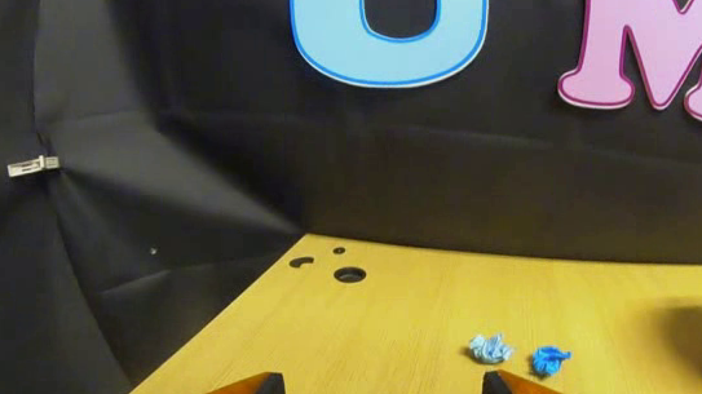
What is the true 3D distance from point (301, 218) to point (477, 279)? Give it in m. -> 0.315 m
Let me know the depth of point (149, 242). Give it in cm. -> 64.0 cm
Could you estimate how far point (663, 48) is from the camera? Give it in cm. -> 41.8 cm
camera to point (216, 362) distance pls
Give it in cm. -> 42.7 cm
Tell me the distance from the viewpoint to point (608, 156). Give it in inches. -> 20.8 in
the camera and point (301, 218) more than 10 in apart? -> Yep
